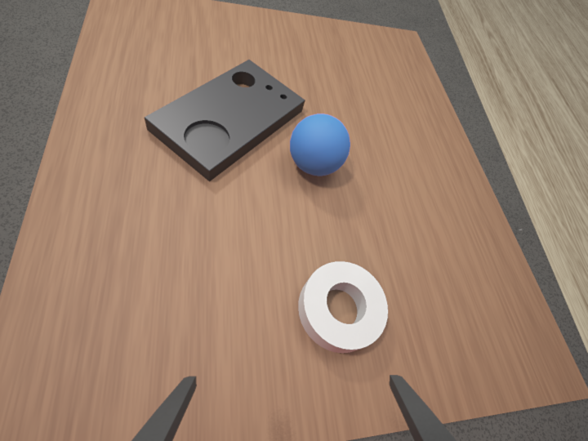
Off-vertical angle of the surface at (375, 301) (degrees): 90 degrees
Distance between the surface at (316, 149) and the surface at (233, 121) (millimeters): 92 mm
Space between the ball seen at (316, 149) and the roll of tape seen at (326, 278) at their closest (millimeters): 85 mm
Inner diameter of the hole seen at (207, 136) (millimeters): 41 mm
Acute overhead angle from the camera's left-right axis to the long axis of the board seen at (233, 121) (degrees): 52 degrees
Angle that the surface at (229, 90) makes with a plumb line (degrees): 90 degrees
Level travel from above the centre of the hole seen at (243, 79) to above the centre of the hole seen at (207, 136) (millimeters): 91 mm
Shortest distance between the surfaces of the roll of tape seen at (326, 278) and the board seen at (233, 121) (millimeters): 125 mm
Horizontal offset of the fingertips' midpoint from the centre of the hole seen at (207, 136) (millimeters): 215 mm
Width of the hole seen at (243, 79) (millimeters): 25 mm
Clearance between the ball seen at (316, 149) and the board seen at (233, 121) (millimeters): 27 mm
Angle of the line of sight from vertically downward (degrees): 32 degrees
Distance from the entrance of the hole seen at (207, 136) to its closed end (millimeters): 5 mm
